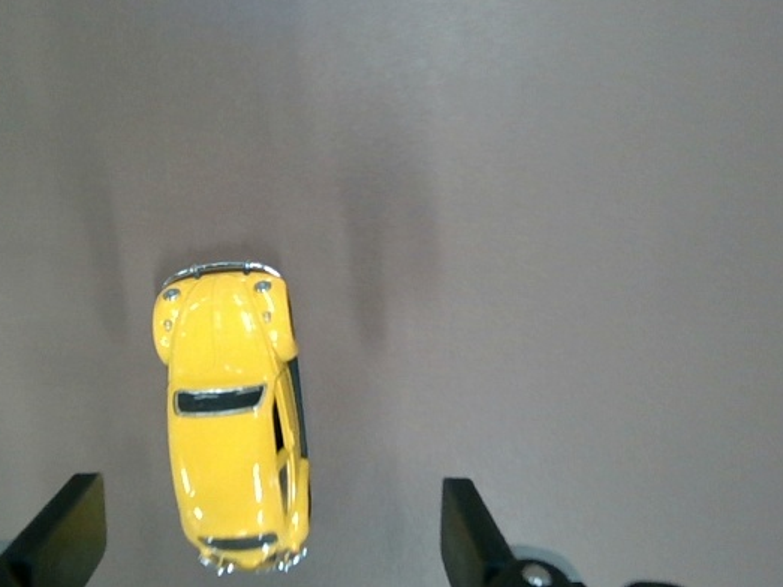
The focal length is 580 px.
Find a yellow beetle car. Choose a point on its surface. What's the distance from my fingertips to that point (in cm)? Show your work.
Where the fingertips would meet: at (278, 490), depth ≈ 16.4 cm
Yellow beetle car: at (225, 343), depth ≈ 18.6 cm
Forward = object depth - fingertip depth = 18.6 - 16.4 = 2.2 cm
Right of the fingertips ≈ -1.8 cm
Down from the fingertips ≈ -3.9 cm
Total distance = √(forward² + right² + down²) = √(2.2² + (-1.8)² + (-3.9)²) = 4.8 cm
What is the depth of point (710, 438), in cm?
20.8
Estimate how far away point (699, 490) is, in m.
0.21
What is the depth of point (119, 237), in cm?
20.6
